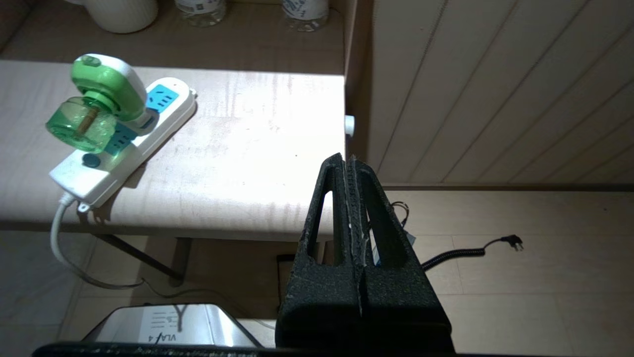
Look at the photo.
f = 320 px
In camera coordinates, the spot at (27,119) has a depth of 41 centimeters.
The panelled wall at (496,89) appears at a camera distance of 70 centimeters.
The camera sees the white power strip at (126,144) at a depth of 35 centimeters.
